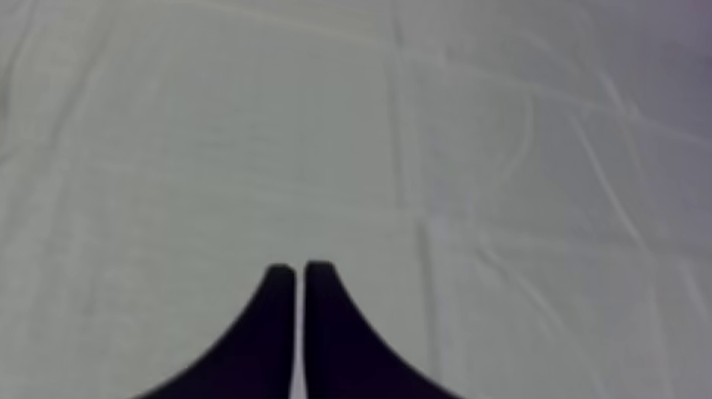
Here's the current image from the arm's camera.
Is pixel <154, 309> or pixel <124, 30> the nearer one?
Pixel <154, 309> is nearer.
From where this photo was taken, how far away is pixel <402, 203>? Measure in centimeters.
Pixel <402, 203> sits about 36.6 centimeters away.
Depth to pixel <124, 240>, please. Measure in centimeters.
29.3 centimeters.
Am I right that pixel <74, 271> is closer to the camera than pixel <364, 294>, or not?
yes
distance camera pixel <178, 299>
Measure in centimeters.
28.0 centimeters from the camera.
